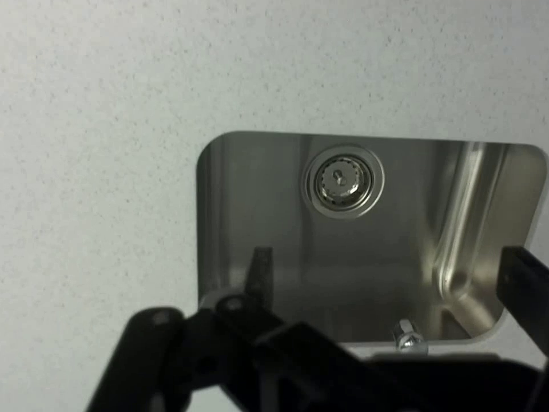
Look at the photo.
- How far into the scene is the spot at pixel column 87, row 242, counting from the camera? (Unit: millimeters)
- Around 437 mm
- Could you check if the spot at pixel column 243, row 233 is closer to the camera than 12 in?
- Nope
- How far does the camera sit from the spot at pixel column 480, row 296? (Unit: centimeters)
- Around 59.5 cm
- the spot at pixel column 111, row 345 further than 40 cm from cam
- Yep
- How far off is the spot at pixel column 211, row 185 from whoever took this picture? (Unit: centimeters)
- Around 57.3 cm
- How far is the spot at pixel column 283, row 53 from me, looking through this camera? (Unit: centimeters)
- Around 37.7 cm
